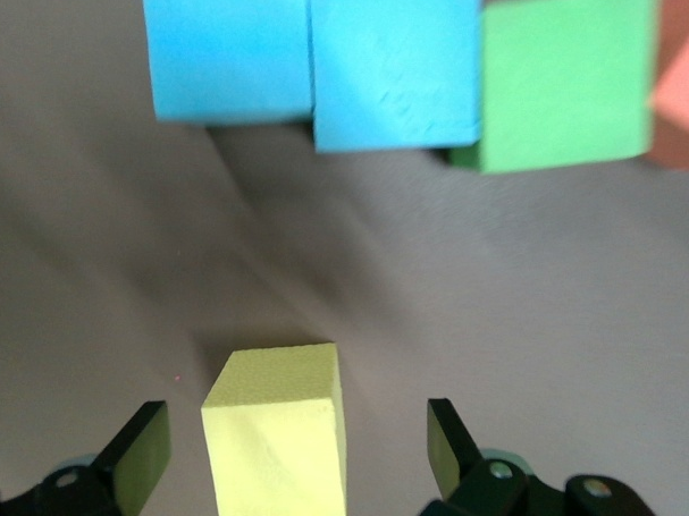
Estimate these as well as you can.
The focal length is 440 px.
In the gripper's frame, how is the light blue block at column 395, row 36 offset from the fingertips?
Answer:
3.5 cm to the right, then 13.5 cm up, then 0.9 cm forward
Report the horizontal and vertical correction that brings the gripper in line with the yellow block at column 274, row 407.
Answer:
1.2 cm to the left, then 1.2 cm down
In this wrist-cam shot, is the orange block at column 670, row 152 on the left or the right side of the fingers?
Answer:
right
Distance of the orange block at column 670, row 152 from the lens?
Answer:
approximately 19.3 cm
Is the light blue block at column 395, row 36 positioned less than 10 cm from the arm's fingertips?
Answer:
no
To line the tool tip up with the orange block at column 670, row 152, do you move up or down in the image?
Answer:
up
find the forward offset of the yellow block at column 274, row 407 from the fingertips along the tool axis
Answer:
approximately 2.2 cm
